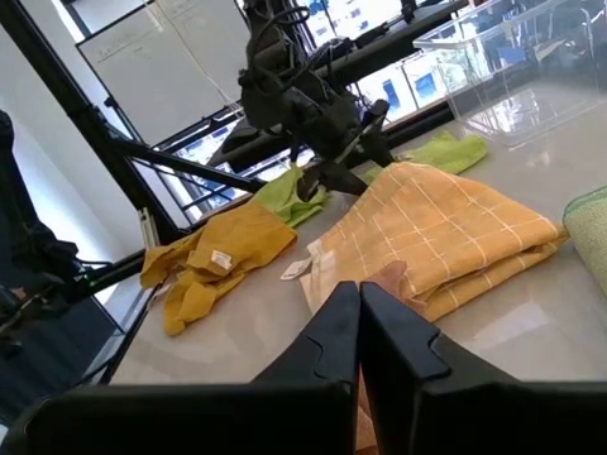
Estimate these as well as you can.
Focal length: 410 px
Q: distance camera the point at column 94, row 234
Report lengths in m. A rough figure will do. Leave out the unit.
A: 3.30
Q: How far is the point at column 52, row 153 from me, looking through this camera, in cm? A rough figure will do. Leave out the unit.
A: 316
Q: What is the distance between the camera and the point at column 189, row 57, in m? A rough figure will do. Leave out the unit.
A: 3.01
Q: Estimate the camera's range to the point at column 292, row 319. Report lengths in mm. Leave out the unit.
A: 436
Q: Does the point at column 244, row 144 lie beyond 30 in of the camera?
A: Yes.
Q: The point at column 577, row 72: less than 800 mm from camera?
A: Yes.
